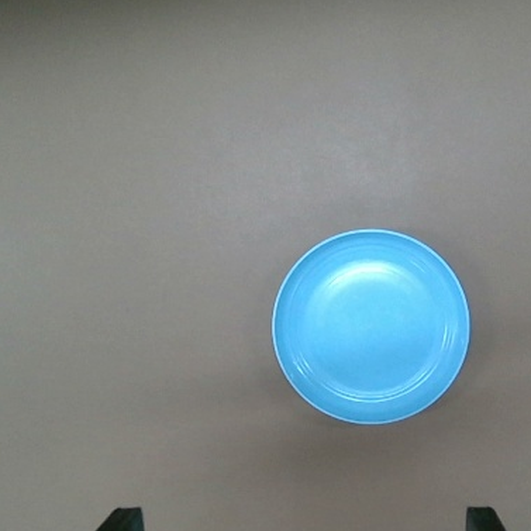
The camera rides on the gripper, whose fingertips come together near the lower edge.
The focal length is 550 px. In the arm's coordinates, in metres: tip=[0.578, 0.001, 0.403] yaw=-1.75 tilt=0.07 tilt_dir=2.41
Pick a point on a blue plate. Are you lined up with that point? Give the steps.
Blue plate: pixel (369, 324)
Spot straight below the gripper: (345, 315)
Offset right in the image ≈ 0.025 m
Offset up in the image ≈ -0.010 m
Image right, in the arm's axes = (cos(yaw), sin(yaw)) = (cos(-1.75), sin(-1.75)) = (-0.178, -0.984)
Image up, in the arm's axes = (-sin(yaw), cos(yaw)) = (0.984, -0.178)
Move = offset right × image right + offset up × image up = 0.025 × (-0.178, -0.984) + (-0.010) × (0.984, -0.178) = (-0.014, -0.023) m
Target = tip + move = (0.578, 0.001) + (-0.014, -0.023) = (0.564, -0.022) m
Length of the move = √((-0.014)² + (-0.023)²) = 0.027 m
Lined up (within 0.02 m)? 0.027 ≥ 0.02, so no
